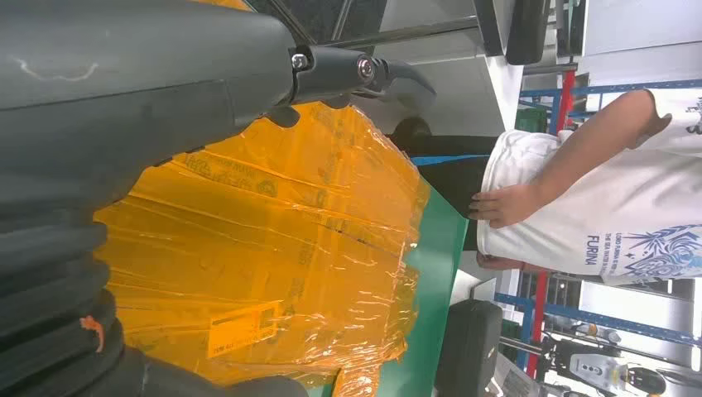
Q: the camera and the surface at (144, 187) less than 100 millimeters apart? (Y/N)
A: N
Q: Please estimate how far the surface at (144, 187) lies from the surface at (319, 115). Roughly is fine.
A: approximately 20 centimeters
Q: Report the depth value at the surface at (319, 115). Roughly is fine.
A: approximately 38 centimeters
